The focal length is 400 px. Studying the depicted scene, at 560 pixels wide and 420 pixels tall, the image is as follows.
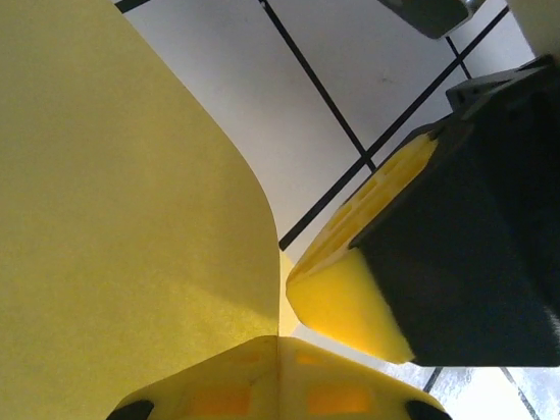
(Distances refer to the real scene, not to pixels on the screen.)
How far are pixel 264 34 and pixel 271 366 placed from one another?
5.22 inches

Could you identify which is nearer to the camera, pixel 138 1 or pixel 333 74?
pixel 138 1

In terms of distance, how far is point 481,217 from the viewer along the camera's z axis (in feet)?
0.287

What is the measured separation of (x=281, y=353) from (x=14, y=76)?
10.8cm

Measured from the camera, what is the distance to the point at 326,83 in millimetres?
176

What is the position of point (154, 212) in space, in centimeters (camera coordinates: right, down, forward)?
(-4.1, 0.1, 13.1)

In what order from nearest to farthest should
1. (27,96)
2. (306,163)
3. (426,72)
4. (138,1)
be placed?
1. (27,96)
2. (138,1)
3. (306,163)
4. (426,72)

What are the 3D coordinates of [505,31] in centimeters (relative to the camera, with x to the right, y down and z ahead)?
(14.4, -11.5, 26.1)

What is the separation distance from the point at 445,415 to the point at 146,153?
0.363 feet

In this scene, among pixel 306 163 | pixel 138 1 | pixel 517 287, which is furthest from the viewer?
pixel 306 163

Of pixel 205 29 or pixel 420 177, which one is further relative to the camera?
pixel 205 29

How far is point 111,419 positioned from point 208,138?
0.337 feet

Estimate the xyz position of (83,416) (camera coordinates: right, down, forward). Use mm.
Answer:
(-57, 60, 113)

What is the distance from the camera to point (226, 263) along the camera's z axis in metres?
0.142

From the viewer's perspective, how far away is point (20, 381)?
4.19 inches

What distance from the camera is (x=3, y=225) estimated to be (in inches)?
4.27

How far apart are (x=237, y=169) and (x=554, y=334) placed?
0.105 metres

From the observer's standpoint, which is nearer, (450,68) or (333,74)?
(333,74)

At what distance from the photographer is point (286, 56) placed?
16.6 centimetres

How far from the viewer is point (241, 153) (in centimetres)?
15.0

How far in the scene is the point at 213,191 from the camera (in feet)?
0.468

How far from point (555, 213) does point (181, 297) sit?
0.106 m

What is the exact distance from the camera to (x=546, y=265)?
0.303 ft
